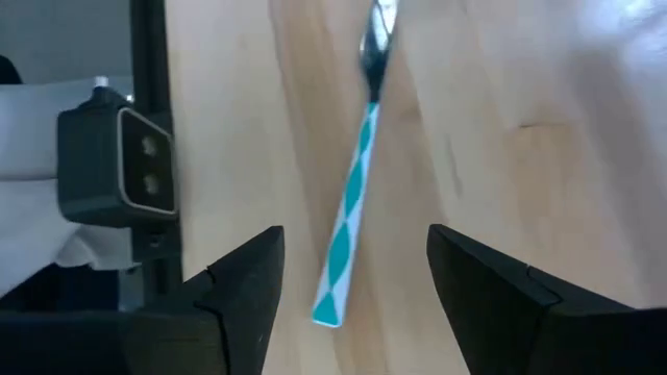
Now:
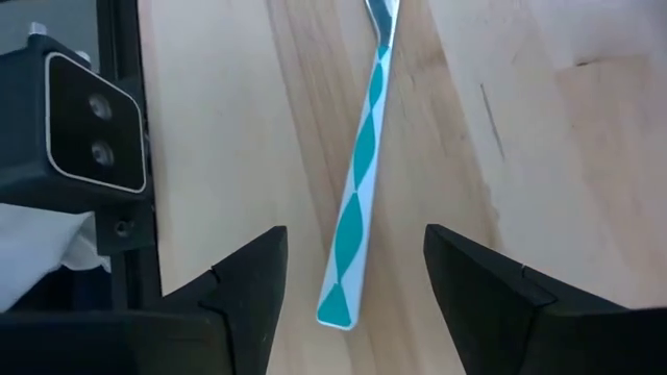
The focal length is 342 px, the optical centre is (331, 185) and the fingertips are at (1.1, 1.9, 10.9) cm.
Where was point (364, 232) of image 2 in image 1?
[351, 253]
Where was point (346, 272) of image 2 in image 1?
[336, 283]
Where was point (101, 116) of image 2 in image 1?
[148, 153]
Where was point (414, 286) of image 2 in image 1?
[387, 298]
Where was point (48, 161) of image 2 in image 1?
[120, 195]
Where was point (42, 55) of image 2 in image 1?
[116, 111]
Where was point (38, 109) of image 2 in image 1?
[113, 155]
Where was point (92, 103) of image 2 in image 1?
[143, 144]
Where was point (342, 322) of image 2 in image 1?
[332, 321]
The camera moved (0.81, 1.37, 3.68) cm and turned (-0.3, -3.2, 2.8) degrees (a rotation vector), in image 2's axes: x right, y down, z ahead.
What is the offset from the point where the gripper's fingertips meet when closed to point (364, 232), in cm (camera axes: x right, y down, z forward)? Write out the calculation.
Same point in image 1: (351, 253)
Lens distortion: small
Corrected for the turn = (351, 253) rotated by (0.3, 3.2, -2.8) degrees = (373, 250)
Disparity in y = 250 - 232 = 18 px
Pixels from centre = 250 - 185 = 65 px
Depth = (focal length * move down - pixels from centre * move ahead) / disparity = (342 * 1.37 - 65 * 3.68) / 18 = (468.54 - 239.2) / 18 = 229.34 / 18 = 12.7 cm
Right of the camera = (x - centre x) * depth / focal length = (364 - 331) * 12.7 / 342 = 1.2 cm
Down from the camera = (y - centre y) * depth / focal length = (232 - 185) * 12.7 / 342 = 1.7 cm
Offset = (right, down, depth) - fingertips = (1.2, 1.7, 12.7) - (1.1, 1.9, 10.9) = (0.1, -0.2, 1.8) cm
Between the fingers? no
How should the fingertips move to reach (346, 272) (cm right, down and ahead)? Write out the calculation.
Same point in image 1: (336, 283)
Lens distortion: small
Corrected for the turn = (336, 283) rotated by (0.3, 3.2, -2.8) degrees = (360, 281)
Disparity in x = 360 - 346 = 14 px
Pixels from centre = 360 - 331 = 29 px
Depth = (focal length * move right - pixels from centre * move ahead) / disparity = (342 * 0.81 - 29 * 3.68) / 14 = (277.02 - 106.72) / 14 = 170.3 / 14 = 12.2 cm
Right of the camera = (x - centre x) * depth / focal length = (346 - 331) * 12.2 / 342 = 0.5 cm
Down from the camera = (y - centre y) * depth / focal length = (272 - 185) * 12.2 / 342 = 3.1 cm
Offset = (right, down, depth) - fingertips = (0.5, 3.1, 12.2) - (1.1, 1.9, 10.9) = (-0.6, 1.2, 1.3) cm
Between the fingers? maybe
